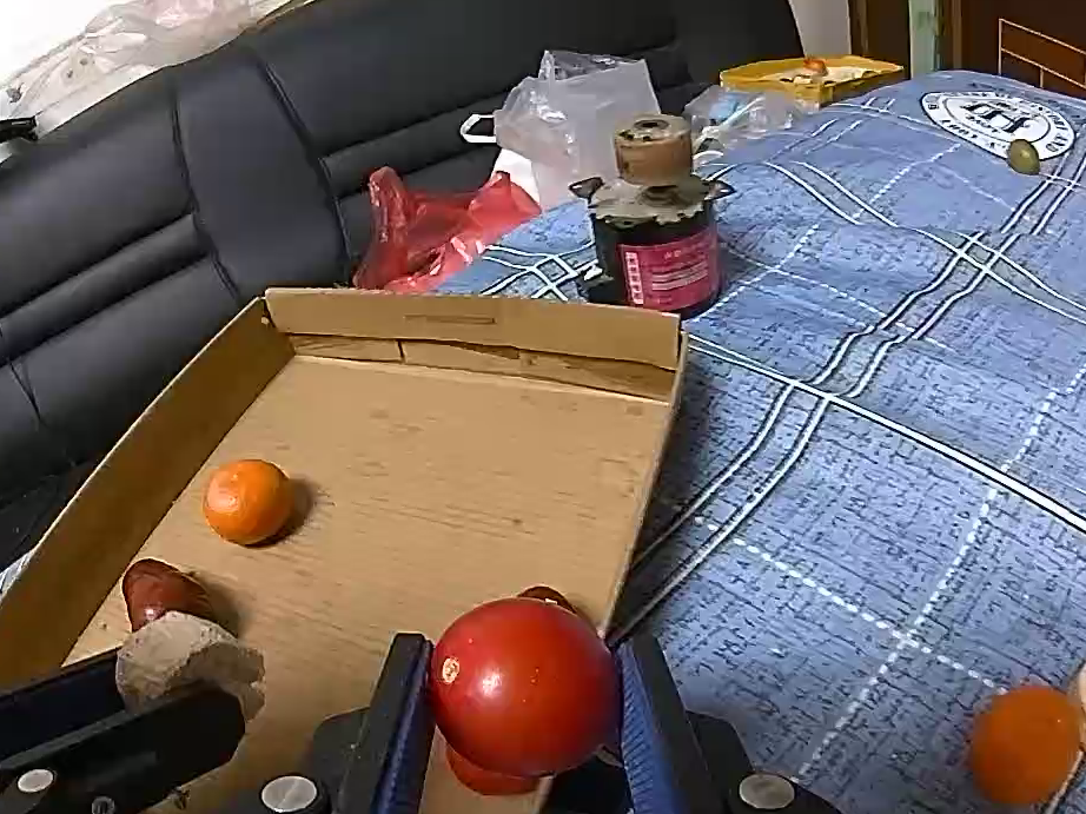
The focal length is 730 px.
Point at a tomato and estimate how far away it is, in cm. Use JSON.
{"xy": [523, 687], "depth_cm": 10.2}
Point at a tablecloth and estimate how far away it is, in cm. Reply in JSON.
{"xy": [913, 483], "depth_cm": 22.9}
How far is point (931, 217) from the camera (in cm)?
33.5
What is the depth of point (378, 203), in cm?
74.3
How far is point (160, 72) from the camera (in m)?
0.93
